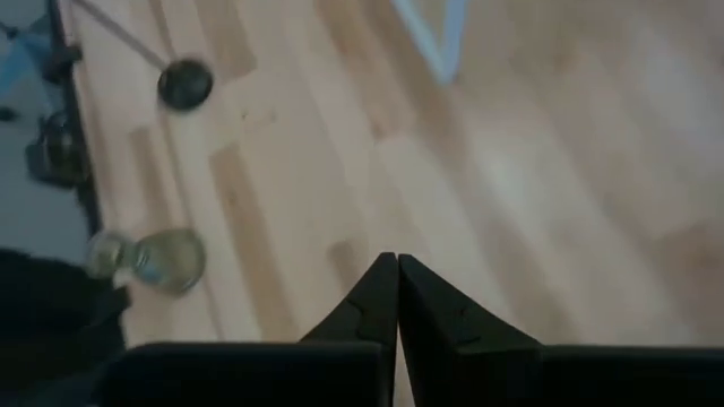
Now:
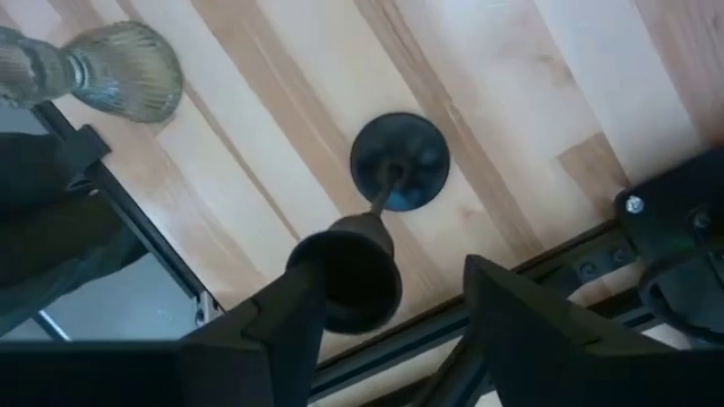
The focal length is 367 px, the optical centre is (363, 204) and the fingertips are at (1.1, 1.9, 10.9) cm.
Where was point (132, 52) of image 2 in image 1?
[179, 247]
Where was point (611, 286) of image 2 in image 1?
out of view
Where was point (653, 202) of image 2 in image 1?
out of view
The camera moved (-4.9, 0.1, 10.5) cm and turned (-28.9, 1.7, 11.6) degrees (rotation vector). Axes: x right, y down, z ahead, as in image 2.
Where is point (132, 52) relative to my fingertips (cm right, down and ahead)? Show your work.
Same point in image 1: (179, 247)
Lens distortion: too large to triangulate
Depth ≈ 24.5 cm
Right of the camera ≈ -15.6 cm
Down from the camera ≈ -10.3 cm
Offset = (right, down, depth) - fingertips = (-15.6, -10.3, 24.5) - (1.1, 1.9, 10.9) = (-16.7, -12.2, 13.6) cm
Between the fingers? no
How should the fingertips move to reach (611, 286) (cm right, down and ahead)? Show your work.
Same point in image 1: out of view, so can't triangulate
Depth ≈ 23.5 cm
Right of the camera ≈ 16.1 cm
Down from the camera ≈ 5.3 cm
Offset = (right, down, depth) - fingertips = (16.1, 5.3, 23.5) - (1.1, 1.9, 10.9) = (15.0, 3.4, 12.6) cm
Between the fingers? no
